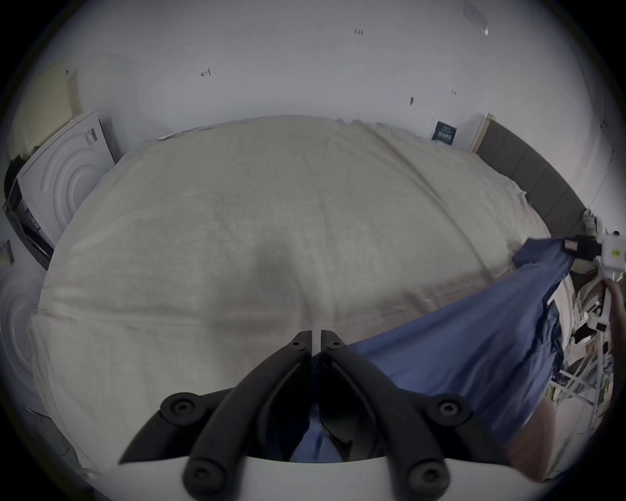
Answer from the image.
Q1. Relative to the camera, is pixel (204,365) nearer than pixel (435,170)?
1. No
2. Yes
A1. 2

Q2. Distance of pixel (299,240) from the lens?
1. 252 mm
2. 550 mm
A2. 1

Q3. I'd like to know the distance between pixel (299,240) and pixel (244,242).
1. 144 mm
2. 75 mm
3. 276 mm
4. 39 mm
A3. 2

